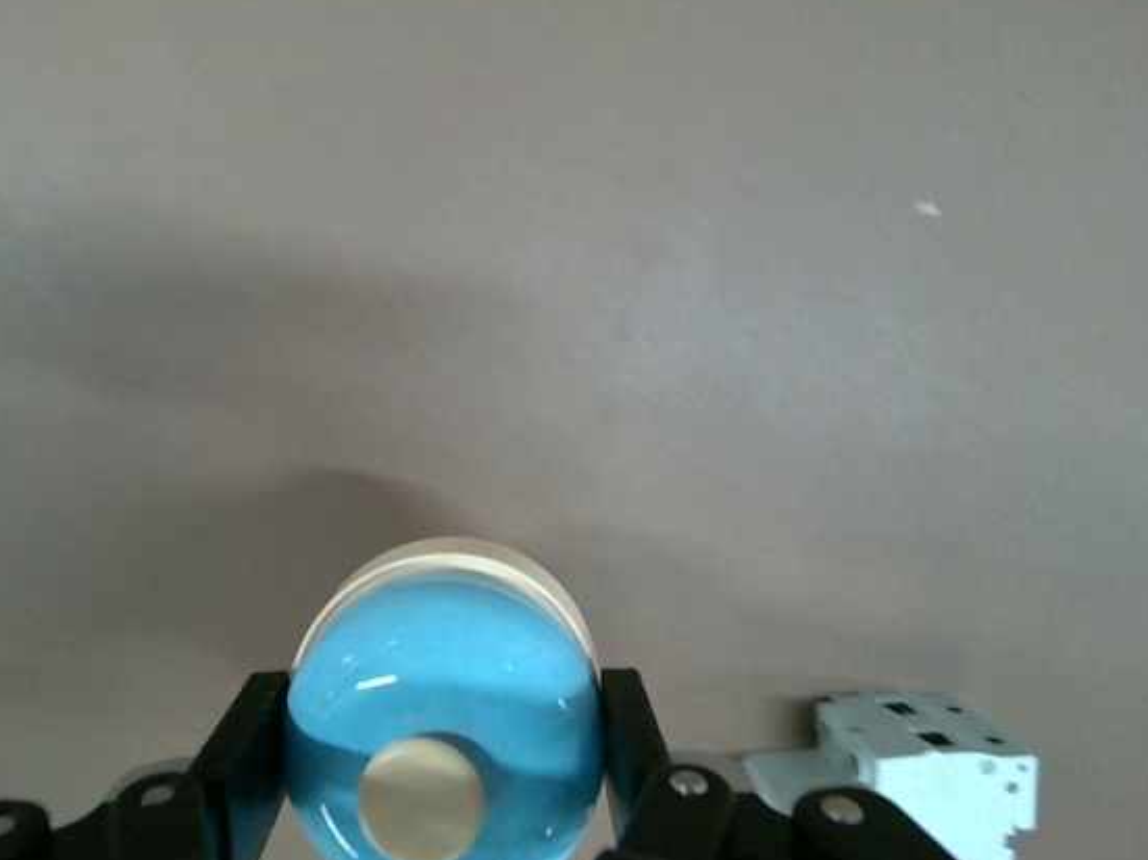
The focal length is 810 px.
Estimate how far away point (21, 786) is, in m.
0.229
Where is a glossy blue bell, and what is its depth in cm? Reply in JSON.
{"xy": [451, 711], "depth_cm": 12.8}
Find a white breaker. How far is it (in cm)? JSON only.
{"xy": [917, 767], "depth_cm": 20.7}
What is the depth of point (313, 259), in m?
0.218
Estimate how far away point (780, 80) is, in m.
0.219
